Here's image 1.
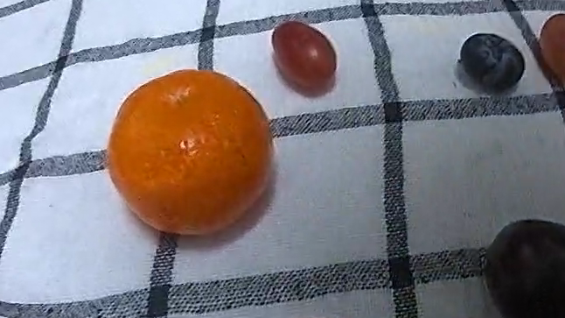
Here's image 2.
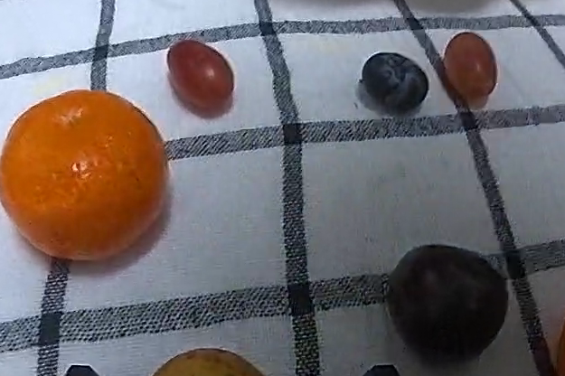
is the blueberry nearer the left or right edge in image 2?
right
